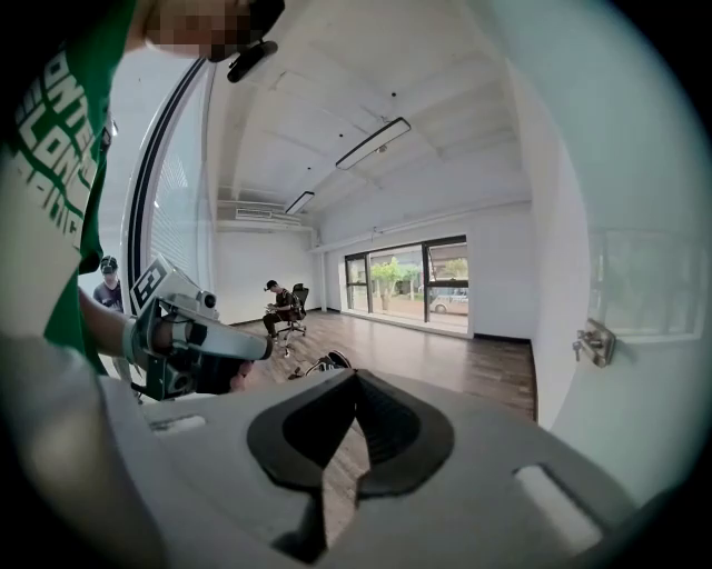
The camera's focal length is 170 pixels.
(1) What's the distance to the point at (248, 246) from the camera position?
1: 34.64 metres
2: 17.05 metres
3: 8.39 metres
4: 4.13 metres
Solution: 4
(2) The point at (415, 208) vs the office chair seen at (300, 296), which is nearer the lens?
1: the point at (415, 208)
2: the office chair seen at (300, 296)
Solution: 1
(3) distance camera the point at (256, 276)
1: 8.07 metres
2: 4.25 metres
Solution: 2
(4) Find the depth of the point at (285, 273).
1: 7.81 metres
2: 4.77 metres
Solution: 2
(5) Which is closer to where the photo was taken from, the point at (323, 163) or the point at (294, 357)?
1: the point at (294, 357)
2: the point at (323, 163)
Solution: 1
(6) Distance of the office chair seen at (300, 296) relative to the point at (343, 309)?
1: 2.93 metres
2: 1.77 metres
3: 1.06 metres
4: 4.87 metres
Solution: 2
(7) Estimate how far from the lens the point at (343, 309) is.
1: 5.01 metres
2: 10.18 metres
Solution: 1
(8) how far the point at (248, 246) from the point at (256, 276)
1: 0.87 metres
2: 1.58 metres
3: 2.84 metres
Solution: 1
